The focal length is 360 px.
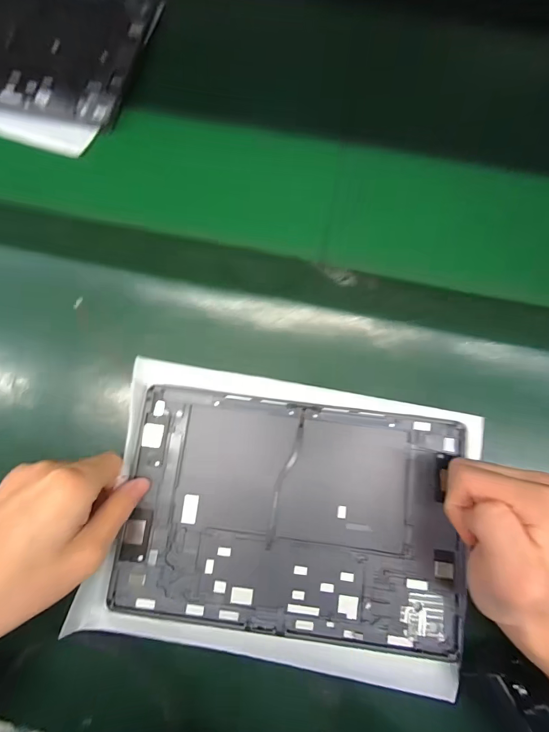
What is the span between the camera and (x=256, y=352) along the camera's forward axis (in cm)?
31.1

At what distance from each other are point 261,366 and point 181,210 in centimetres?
28.7

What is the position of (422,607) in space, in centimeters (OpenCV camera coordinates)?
(10.8, 17.7, 26.3)

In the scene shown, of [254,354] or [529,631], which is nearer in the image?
[529,631]

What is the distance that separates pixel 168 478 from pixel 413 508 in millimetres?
191

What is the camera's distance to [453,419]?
0.934ft

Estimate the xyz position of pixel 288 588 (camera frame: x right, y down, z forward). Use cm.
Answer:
(1.0, 16.5, 26.6)

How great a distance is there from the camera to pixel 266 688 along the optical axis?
0.868 ft

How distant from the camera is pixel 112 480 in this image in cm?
25.8

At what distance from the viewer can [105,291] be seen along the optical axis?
1.027ft

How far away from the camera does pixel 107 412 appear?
0.305 m

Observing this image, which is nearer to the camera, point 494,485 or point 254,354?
point 494,485

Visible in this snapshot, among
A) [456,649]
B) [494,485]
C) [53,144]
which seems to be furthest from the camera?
[53,144]

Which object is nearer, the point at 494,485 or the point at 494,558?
the point at 494,558

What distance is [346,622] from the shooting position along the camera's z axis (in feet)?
0.858

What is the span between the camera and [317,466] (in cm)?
28.3

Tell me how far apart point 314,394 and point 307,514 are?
3.66 inches

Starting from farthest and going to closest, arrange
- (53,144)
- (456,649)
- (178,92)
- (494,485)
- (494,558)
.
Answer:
(178,92) > (53,144) > (456,649) > (494,485) > (494,558)

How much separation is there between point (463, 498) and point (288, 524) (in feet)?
0.410

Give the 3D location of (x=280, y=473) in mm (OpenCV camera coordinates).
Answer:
(4, 85, 283)

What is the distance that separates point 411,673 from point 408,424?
181 mm

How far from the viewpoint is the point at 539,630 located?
206mm

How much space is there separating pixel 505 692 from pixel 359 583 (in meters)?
0.101
